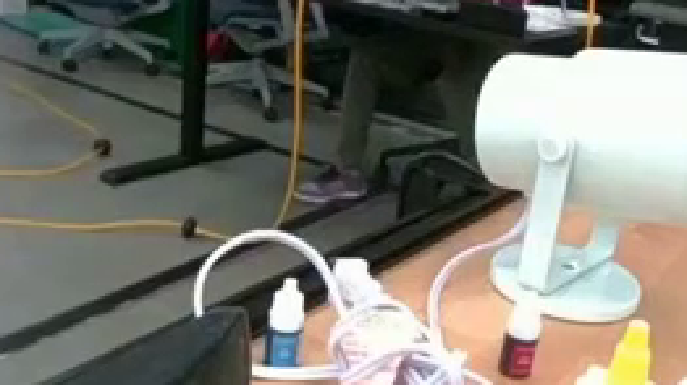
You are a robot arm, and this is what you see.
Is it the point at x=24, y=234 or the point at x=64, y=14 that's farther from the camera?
point at x=64, y=14
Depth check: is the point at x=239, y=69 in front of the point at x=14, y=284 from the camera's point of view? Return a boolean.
False
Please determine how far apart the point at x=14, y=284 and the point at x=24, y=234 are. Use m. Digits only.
0.31
